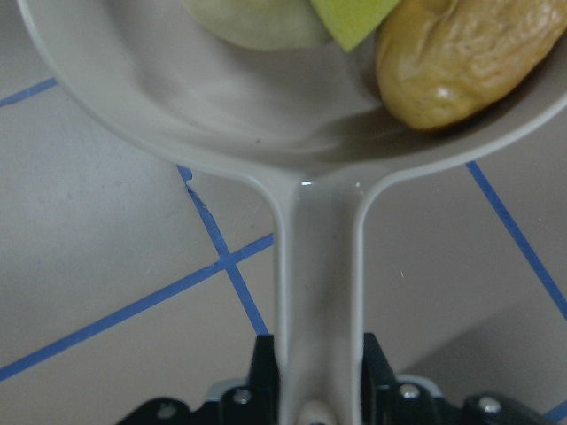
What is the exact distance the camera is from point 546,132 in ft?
1.28

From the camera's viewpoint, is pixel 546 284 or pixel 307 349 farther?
pixel 546 284

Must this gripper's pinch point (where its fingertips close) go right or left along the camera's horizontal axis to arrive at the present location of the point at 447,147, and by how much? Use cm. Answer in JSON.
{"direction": "right", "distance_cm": 4.8}

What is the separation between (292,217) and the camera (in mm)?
135

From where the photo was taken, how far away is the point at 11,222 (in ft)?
1.21

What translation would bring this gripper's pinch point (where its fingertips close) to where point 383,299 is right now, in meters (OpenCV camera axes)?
(0.072, 0.016, 0.191)

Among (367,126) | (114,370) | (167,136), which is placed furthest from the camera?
(114,370)

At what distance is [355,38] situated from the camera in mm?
168

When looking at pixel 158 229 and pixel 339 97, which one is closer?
pixel 339 97

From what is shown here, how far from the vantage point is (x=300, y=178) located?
13.7cm

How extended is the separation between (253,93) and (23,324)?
11.76 inches

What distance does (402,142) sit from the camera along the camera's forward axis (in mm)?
177

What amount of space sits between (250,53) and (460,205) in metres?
0.26

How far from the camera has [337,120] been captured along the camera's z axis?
0.19 metres

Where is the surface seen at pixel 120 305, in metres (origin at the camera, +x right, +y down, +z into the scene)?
(-0.140, 0.078, 0.350)

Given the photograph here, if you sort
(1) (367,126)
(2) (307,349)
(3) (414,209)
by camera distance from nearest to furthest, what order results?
(2) (307,349) → (1) (367,126) → (3) (414,209)

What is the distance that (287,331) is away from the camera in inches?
5.14

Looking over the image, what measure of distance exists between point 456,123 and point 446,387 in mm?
254

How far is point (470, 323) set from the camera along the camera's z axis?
0.35m

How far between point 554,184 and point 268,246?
26.9 cm

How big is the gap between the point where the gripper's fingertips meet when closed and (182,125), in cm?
11.1

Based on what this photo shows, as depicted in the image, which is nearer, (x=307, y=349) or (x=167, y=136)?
(x=307, y=349)

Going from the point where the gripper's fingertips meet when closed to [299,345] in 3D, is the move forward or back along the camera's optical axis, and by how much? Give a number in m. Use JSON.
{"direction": "back", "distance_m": 0.029}

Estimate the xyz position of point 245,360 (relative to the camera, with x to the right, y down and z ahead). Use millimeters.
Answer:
(-32, 121, 340)

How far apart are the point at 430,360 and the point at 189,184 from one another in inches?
10.17

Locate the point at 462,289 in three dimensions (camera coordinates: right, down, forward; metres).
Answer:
(0.153, 0.065, 0.354)

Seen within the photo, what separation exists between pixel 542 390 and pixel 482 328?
0.217 feet
